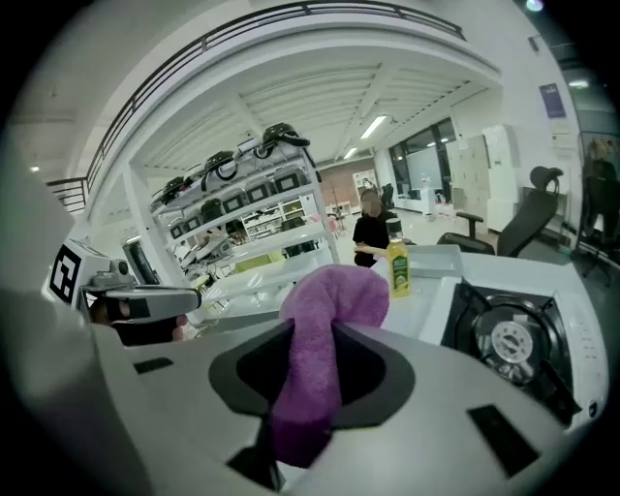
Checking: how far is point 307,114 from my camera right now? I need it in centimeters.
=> The depth is 210.2cm.
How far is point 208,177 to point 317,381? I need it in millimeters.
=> Close to 1552mm.
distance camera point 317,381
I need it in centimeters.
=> About 7.4cm from the camera.
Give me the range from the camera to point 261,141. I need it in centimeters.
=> Point 261,141 sits about 108.7cm away.
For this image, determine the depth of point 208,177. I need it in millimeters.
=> Depth: 1065mm.
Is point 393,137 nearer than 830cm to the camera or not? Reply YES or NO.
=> YES
